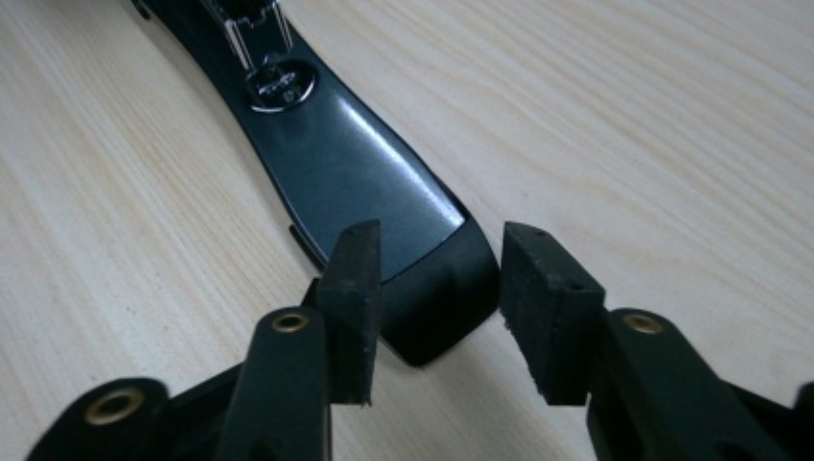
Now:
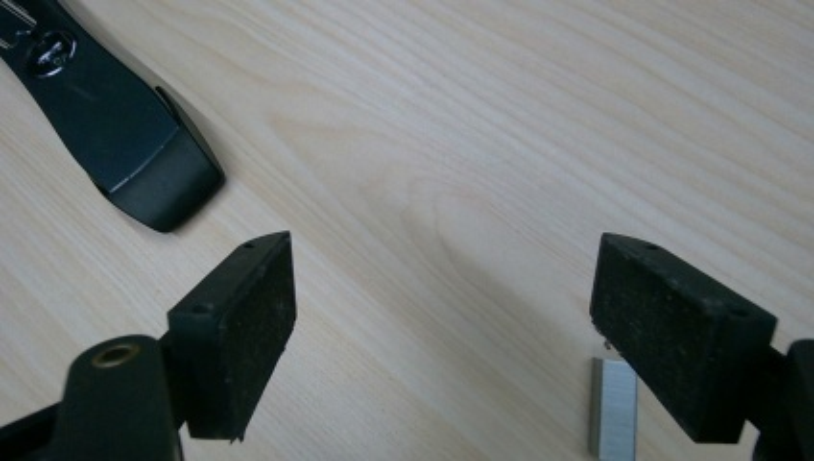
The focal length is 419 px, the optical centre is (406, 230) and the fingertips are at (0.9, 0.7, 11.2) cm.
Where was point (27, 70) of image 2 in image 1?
[245, 99]
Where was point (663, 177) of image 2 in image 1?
out of view
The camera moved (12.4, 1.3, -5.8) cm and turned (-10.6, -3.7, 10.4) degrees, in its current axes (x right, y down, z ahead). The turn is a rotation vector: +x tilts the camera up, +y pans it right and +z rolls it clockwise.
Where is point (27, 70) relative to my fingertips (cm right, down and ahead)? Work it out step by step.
In image 1: (245, 99)
Lens distortion: small
Corrected for the turn = (245, 99) rotated by (10.6, 3.7, -10.4) degrees = (236, 44)
Disparity in x = 236 − 27 = 209 px
Pixels from centre = 236 − 406 = -170 px
Depth = (focal length × move right − pixels from centre × move ahead) / disparity = (419 × 12.4 − (-170) × (-5.8)) / 209 = (5195.6 − 986) / 209 = 4209.6 / 209 = 20.1 cm
Right of the camera = (x − centre x) × depth / focal length = (27 − 406) × 20.1 / 419 = -18.2 cm
Down from the camera = (y − centre y) × depth / focal length = (70 − 230) × 20.1 / 419 = -7.7 cm
Offset = (right, down, depth) − fingertips = (-18.2, -7.7, 20.1) − (0.9, 0.7, 11.2) = (-19.1, -8.4, 8.9) cm
If I closed now, would that point be between the fingertips? no
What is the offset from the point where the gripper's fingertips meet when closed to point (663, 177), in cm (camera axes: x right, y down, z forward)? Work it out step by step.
In image 1: out of view, so can't triangulate
Depth by eye ≈ 17.1 cm
Right of the camera = (x − centre x) × depth / focal length = (663 − 406) × 17.1 / 419 = 10.5 cm
Down from the camera = (y − centre y) × depth / focal length = (177 − 230) × 17.1 / 419 = -2.2 cm
Offset = (right, down, depth) − fingertips = (10.5, -2.2, 17.1) − (0.9, 0.7, 11.2) = (9.6, -2.9, 5.9) cm
If I closed now, would that point be between the fingertips? no
